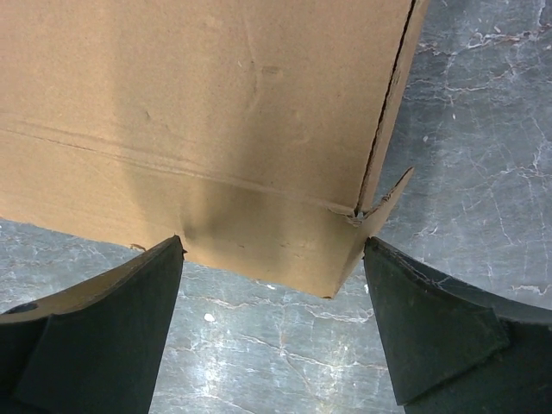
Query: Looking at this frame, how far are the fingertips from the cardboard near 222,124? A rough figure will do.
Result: About 58 millimeters.
